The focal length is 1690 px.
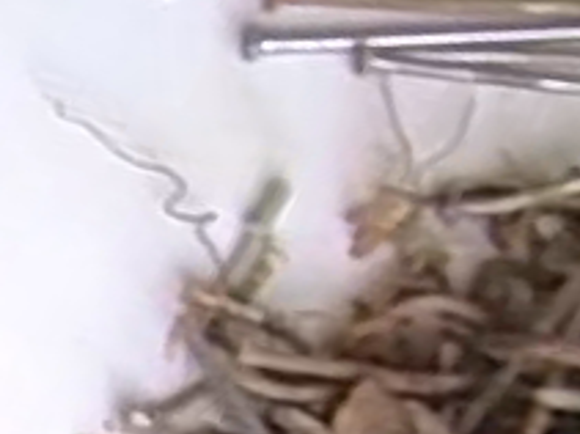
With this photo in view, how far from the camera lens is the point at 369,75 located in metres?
0.39

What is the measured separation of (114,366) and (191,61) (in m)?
0.08

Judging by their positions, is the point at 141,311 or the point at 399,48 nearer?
the point at 141,311

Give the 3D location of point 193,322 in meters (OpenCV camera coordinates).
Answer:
(-0.019, 0.021, 0.343)

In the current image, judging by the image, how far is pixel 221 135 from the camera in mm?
366

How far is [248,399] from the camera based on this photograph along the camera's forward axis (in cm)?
33.3

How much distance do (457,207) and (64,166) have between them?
0.277ft

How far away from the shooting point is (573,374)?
0.33 meters

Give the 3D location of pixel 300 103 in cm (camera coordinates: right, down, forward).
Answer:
(0.2, -2.5, 37.8)

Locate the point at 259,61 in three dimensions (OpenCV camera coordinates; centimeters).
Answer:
(-0.7, -3.5, 38.3)

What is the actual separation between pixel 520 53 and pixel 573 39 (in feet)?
0.04

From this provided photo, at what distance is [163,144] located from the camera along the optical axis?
360 mm

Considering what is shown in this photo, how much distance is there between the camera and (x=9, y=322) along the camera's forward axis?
0.34m

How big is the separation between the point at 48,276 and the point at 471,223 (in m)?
0.09

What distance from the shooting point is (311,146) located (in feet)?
1.22

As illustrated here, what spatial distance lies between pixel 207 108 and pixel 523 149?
0.07m

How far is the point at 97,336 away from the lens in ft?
1.12

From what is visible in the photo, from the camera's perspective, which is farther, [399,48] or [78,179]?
[399,48]

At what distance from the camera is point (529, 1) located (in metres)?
0.41

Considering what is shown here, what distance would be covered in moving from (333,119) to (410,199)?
2.5 cm
